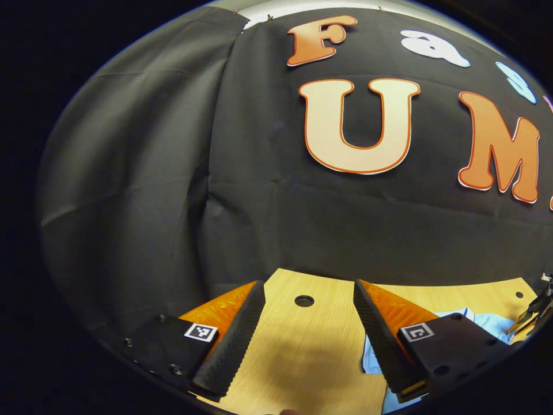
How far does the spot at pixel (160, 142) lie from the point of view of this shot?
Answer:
16.1 in
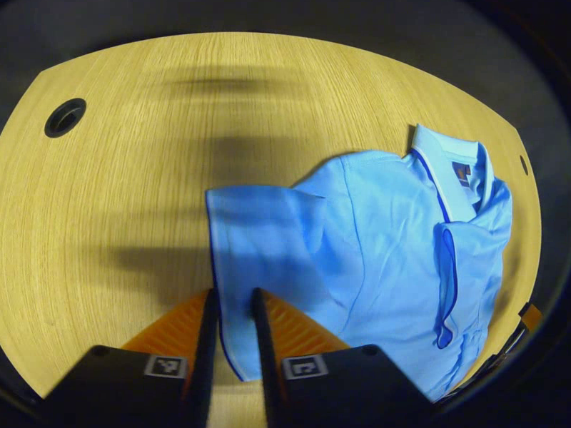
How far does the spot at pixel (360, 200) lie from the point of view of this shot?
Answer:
6.7 in
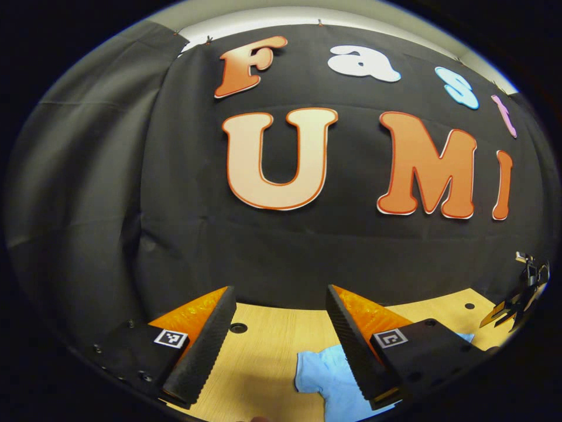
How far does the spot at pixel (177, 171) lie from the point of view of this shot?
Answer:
20.8 in
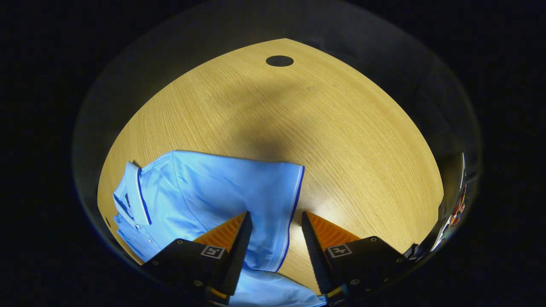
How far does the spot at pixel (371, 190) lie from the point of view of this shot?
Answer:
5.1 in
